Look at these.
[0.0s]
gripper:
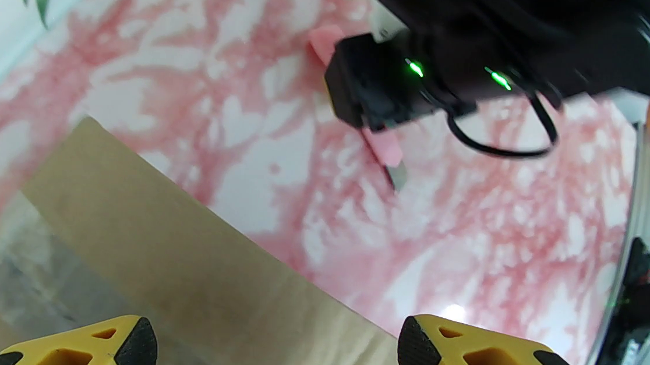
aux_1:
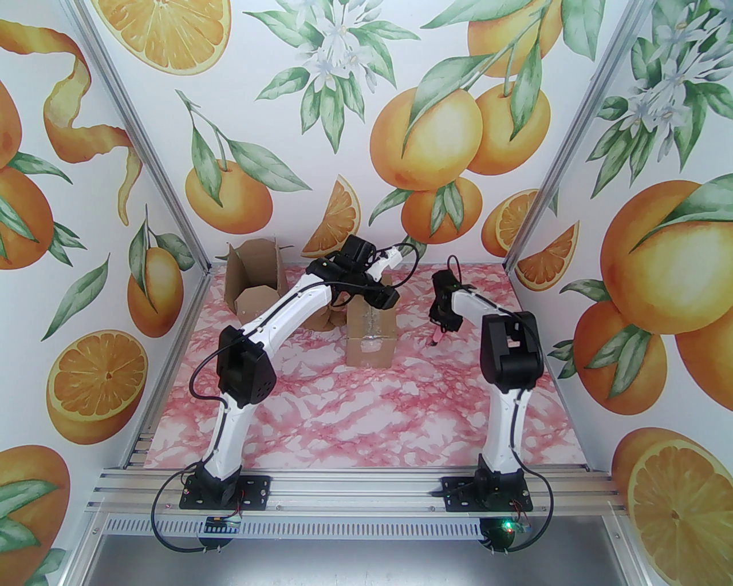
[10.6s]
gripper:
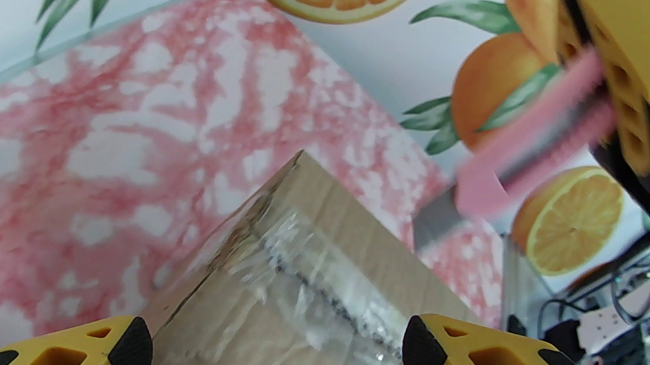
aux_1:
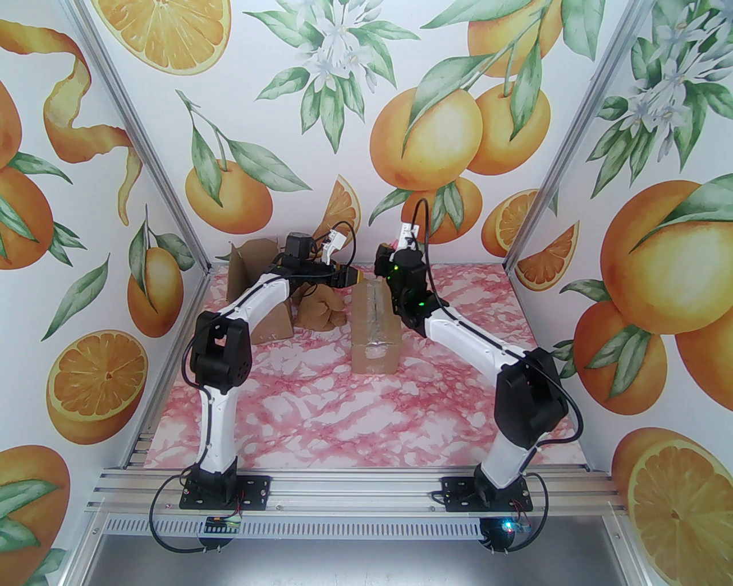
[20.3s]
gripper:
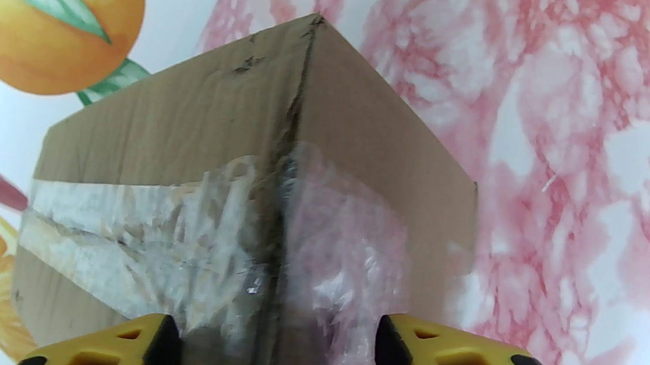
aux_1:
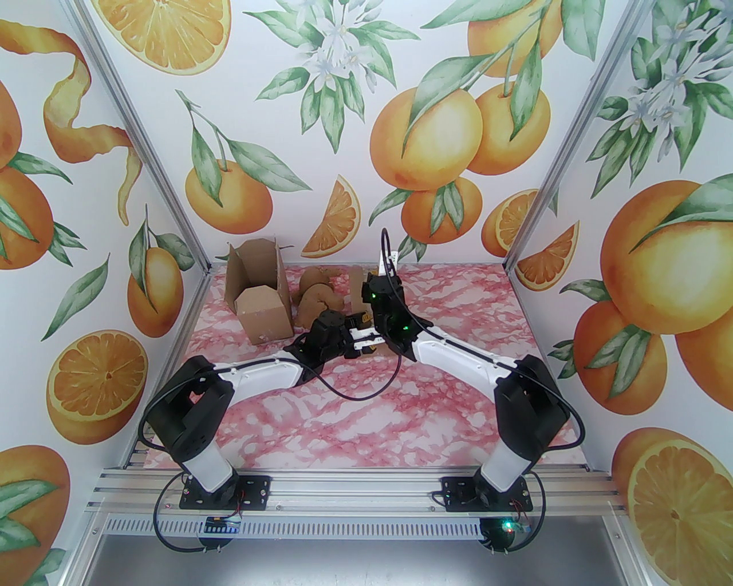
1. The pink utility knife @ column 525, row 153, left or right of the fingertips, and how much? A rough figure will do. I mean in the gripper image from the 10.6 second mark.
right: 8 cm
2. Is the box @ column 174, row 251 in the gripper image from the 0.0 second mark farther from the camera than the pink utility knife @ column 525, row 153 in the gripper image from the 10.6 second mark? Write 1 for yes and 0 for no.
1
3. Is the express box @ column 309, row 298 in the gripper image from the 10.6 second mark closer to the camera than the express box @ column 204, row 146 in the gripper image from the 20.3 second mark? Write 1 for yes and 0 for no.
0
